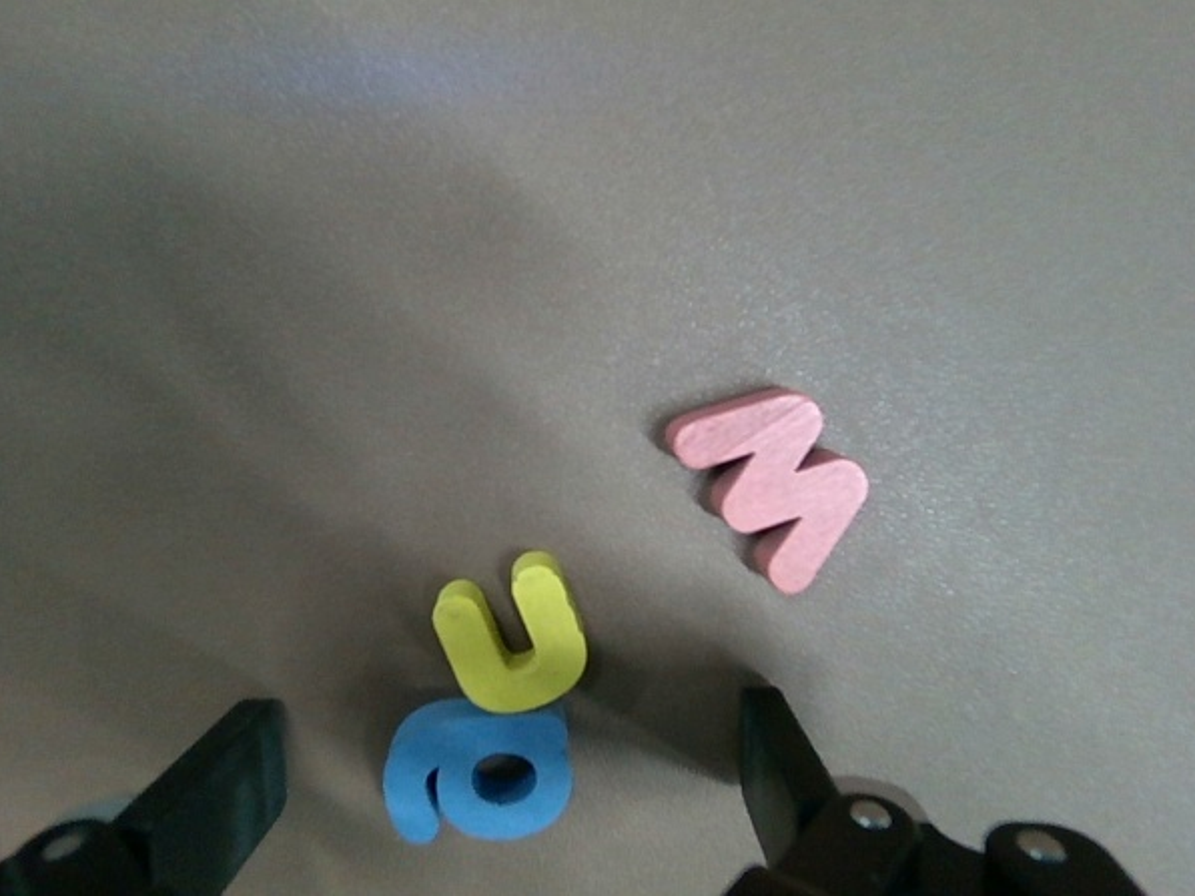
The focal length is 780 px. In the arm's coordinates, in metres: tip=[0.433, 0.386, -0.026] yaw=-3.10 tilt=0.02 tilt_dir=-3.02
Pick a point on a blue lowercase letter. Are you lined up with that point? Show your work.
Blue lowercase letter: at (484, 774)
Spot straight below the gripper: (512, 700)
Gap right in the image ~ -0.005 m
Gap up in the image ~ -0.003 m
Image right, in the arm's axes = (cos(yaw), sin(yaw)) = (cos(-3.10), sin(-3.10)) = (-0.999, -0.042)
Image up, in the arm's axes = (-sin(yaw), cos(yaw)) = (0.042, -0.999)
Move = gap right * image right + gap up * image up = -0.005 * (-0.999, -0.042) + (-0.003) * (0.042, -0.999) = (0.005, 0.003) m
Goal = tip + move = (0.433, 0.386) + (0.005, 0.003) = (0.438, 0.389) m
Distance to move = sqrt(0.005**2 + 0.003**2) = 0.006 m
Lined up (within 0.02 m)? 0.006 < 0.02, so yes
